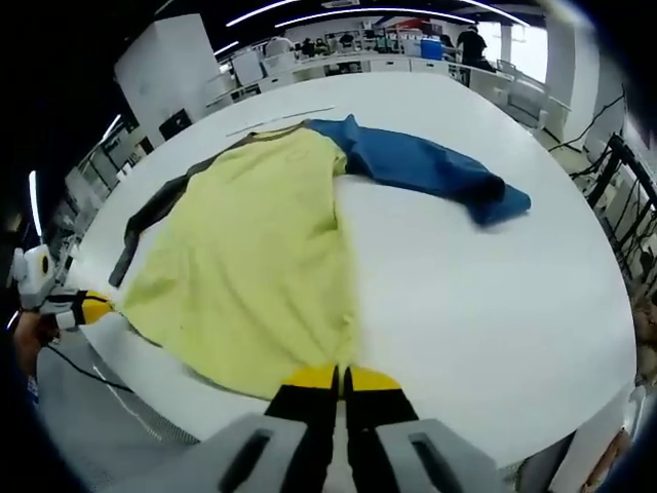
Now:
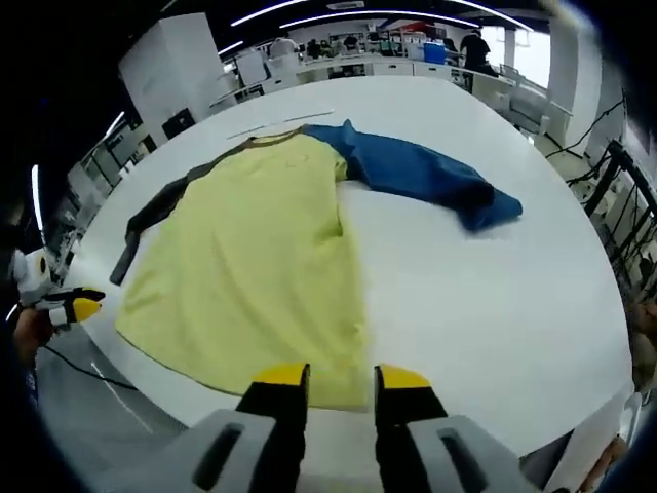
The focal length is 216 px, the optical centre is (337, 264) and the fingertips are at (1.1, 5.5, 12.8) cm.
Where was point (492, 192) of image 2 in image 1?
[503, 185]
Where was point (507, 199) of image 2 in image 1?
[516, 193]
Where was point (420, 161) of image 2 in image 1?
[426, 155]
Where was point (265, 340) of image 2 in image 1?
[259, 335]
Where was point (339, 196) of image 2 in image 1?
[336, 190]
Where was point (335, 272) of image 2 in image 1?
[328, 266]
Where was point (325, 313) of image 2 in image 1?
[318, 307]
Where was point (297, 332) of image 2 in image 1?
[290, 326]
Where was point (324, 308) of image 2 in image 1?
[317, 302]
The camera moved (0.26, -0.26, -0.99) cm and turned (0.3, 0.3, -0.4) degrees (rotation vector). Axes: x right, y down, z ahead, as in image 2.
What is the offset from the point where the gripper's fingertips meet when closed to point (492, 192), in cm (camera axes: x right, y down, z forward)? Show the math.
Match in image 1: (503, 185)
Lens distortion: too large to triangulate
Depth: about 15.3 cm
Right of the camera: about 14.2 cm
Down from the camera: about -6.6 cm
From the fingertips = (right, down, depth) - fingertips = (14.2, -6.6, 15.3) - (1.1, 5.5, 12.8) = (13.1, -12.1, 2.5) cm
If I closed now, would that point be between the fingertips? no
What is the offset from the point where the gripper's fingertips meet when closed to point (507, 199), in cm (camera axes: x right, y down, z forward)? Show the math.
Match in image 1: (516, 193)
Lens distortion: too large to triangulate
Depth: about 17.6 cm
Right of the camera: about 18.7 cm
Down from the camera: about -7.1 cm
From the fingertips = (right, down, depth) - fingertips = (18.7, -7.1, 17.6) - (1.1, 5.5, 12.8) = (17.6, -12.6, 4.8) cm
If I closed now, would that point be between the fingertips? no
